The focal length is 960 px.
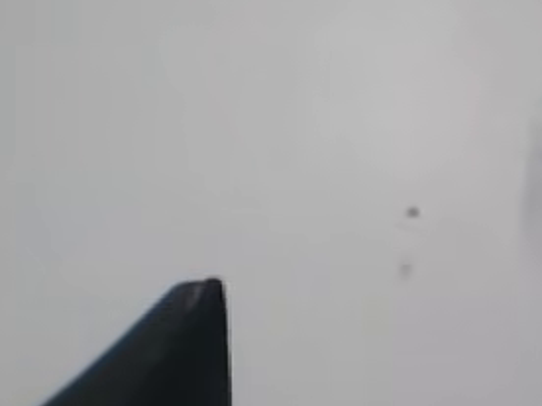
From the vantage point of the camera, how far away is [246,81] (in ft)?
1.13

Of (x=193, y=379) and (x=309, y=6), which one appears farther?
(x=309, y=6)

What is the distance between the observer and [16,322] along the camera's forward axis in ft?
1.28

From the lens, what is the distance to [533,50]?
310 millimetres

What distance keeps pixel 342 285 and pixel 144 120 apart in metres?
0.09

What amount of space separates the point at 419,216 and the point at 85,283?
0.428ft

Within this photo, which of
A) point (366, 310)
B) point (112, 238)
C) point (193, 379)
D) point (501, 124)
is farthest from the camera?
point (112, 238)

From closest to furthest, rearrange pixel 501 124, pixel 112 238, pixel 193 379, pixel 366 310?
1. pixel 193 379
2. pixel 501 124
3. pixel 366 310
4. pixel 112 238

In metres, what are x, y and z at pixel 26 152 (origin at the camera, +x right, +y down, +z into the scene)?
(-0.091, -0.020, 0.378)

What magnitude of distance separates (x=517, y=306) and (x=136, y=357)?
0.25 m

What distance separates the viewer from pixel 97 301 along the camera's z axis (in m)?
0.38

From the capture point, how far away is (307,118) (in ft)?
1.11

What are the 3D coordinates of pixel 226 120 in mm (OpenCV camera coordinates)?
(-16, -30, 350)

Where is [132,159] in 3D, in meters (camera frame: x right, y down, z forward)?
(-0.050, -0.016, 0.364)

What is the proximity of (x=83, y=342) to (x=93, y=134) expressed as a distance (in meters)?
0.08

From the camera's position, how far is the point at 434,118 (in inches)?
12.77

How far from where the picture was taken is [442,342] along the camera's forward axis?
33.5cm

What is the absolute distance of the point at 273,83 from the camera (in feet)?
1.12

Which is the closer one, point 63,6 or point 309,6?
point 309,6

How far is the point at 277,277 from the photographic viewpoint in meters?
0.35

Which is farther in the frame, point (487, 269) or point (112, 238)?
point (112, 238)
